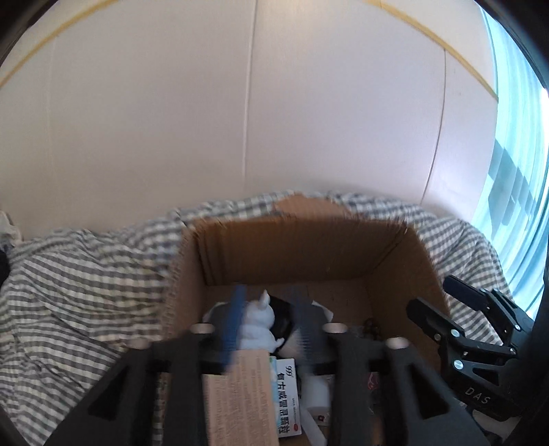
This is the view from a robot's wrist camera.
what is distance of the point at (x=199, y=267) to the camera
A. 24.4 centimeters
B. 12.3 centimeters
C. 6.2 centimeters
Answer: A
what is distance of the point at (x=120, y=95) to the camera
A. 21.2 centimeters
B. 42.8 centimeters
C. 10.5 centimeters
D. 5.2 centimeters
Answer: A
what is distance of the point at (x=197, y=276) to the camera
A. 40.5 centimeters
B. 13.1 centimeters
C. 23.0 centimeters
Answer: C
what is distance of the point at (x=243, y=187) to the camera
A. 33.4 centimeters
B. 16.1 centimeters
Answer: A
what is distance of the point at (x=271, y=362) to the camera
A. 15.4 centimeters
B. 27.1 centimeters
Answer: A
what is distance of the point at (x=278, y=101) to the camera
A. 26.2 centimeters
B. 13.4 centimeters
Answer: A
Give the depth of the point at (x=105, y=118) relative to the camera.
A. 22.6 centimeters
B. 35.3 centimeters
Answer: A
